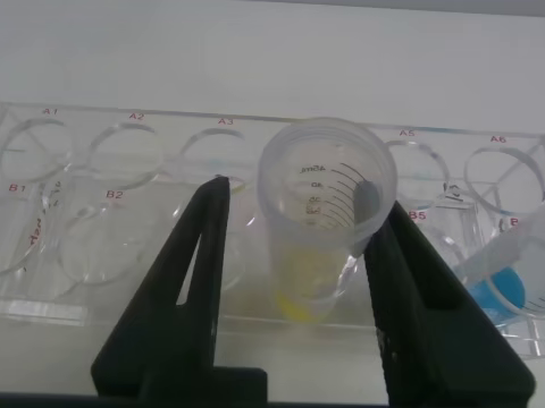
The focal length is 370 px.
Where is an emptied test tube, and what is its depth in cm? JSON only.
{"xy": [327, 173], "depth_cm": 12.6}
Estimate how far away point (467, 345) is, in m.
0.08
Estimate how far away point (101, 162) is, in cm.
21.6
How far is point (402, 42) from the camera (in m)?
0.27
